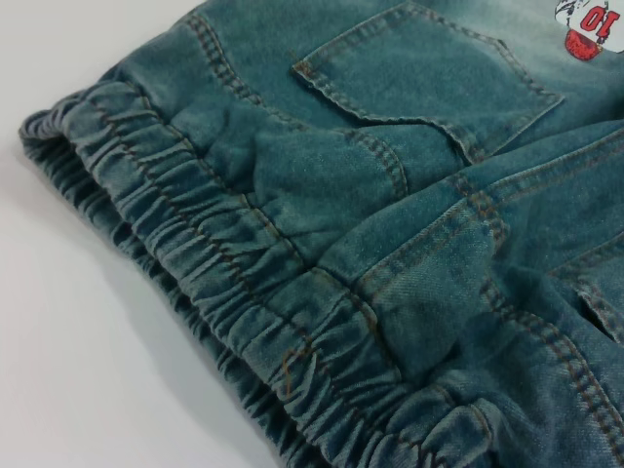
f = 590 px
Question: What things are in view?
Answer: A blue denim garment with an elastic waistband, pockets and a red and white printed number 10 lies on a plain white surface.

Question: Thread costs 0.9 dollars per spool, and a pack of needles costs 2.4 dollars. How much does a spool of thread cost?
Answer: A spool of thread costs 0.9 dollars.

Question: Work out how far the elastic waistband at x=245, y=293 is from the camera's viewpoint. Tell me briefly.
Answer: I'd estimate 21 cm.

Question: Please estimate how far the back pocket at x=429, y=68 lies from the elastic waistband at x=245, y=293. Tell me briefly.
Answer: I get 19 cm.

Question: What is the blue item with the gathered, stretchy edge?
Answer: Denim jeans or shorts

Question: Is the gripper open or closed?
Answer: The gripper can't be seen in this photo, so there's no telling whether it is open or closed.

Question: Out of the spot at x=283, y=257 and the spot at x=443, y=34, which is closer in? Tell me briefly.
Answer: The spot at x=283, y=257 is closer.

